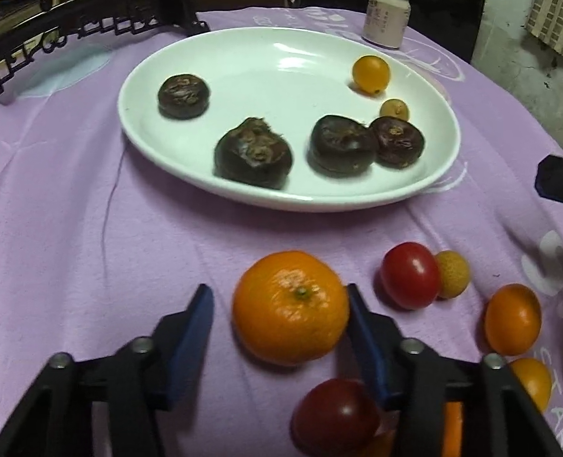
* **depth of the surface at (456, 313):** 133 mm.
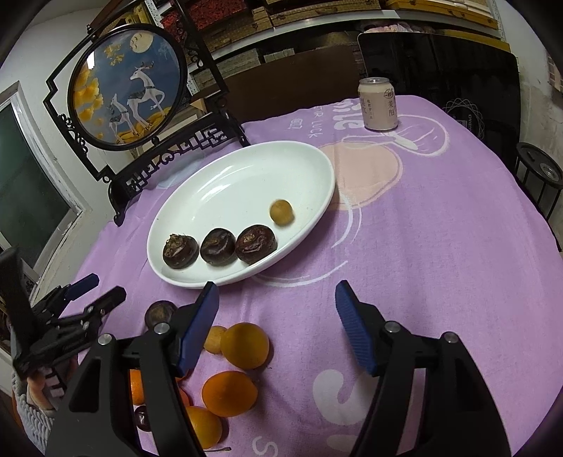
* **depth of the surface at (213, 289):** 112 mm.
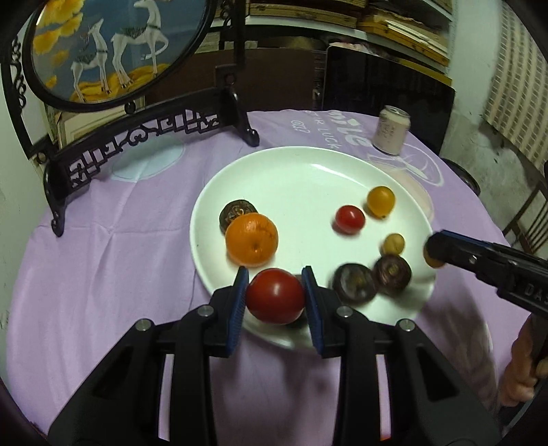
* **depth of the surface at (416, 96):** 848 mm.
